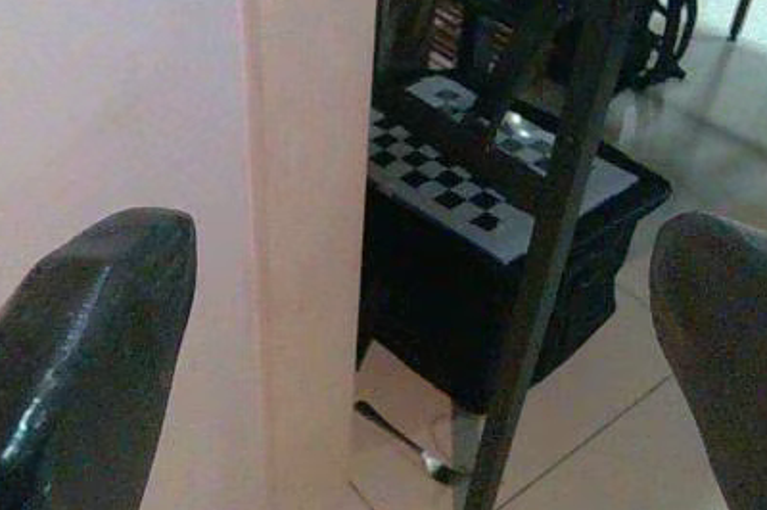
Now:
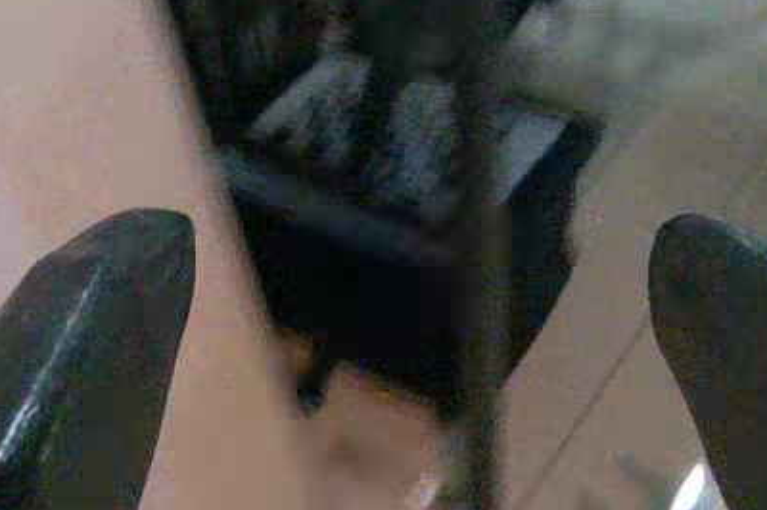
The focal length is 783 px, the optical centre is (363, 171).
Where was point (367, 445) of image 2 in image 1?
[388, 409]
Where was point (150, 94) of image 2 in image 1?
[354, 3]
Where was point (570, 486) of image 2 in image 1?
[561, 493]
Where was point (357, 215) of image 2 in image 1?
[437, 203]
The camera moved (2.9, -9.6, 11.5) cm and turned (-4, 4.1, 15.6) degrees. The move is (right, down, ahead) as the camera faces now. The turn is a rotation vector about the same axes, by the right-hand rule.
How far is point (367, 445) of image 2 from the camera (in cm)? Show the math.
In image 1: (388, 409)
Lens distortion: small
With the camera's turn undone = (388, 409) rotated by (4, -4.1, -15.6) degrees = (387, 343)
Disparity in y = 343 - 445 = -102 px
Pixels from centre = 343 - 171 = 172 px
Depth = (focal length × move down - pixels from centre × move ahead) / disparity = (783 × (-9.6) - 172 × 11.5) / (-102) = (-7516.8 - 1978) / (-102) = -9494.8 / (-102) = 93.1 cm
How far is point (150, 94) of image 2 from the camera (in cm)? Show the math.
In image 1: (354, 3)
Lens distortion: small
With the camera's turn undone = (354, 3) rotated by (4, -4.1, -15.6) degrees = (244, -39)
Disparity in y = -39 - 94 = -133 px
Pixels from centre = -39 - 171 = -210 px
Depth = (focal length × move down - pixels from centre × move ahead) / disparity = (783 × (-9.6) - (-210) × 11.5) / (-133) = (-7516.8 - (-2415)) / (-133) = -5101.8 / (-133) = 38.4 cm
